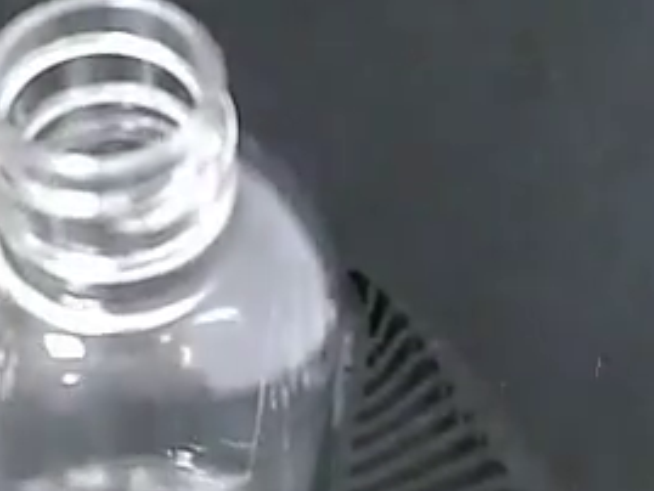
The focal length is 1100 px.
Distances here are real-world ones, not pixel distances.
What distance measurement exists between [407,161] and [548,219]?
2.8cm

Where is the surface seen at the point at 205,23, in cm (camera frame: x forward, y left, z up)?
(16.6, 1.8, 3.4)

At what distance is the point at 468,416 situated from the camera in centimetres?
10.9

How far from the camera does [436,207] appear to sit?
0.186m

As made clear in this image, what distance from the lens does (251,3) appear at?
0.169 meters

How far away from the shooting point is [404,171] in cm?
18.3

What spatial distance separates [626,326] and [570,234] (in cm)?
2.0

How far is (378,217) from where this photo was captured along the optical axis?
0.599 feet

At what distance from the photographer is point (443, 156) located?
0.605 feet

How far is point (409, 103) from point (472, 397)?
79mm

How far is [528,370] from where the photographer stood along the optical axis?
7.77 inches

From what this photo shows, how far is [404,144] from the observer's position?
0.182 m

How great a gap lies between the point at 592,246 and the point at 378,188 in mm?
41

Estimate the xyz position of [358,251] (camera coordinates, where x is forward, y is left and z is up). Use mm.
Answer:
(183, -5, -1)

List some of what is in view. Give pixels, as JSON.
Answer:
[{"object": "uncapped clear plastic bottle", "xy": [130, 450]}]
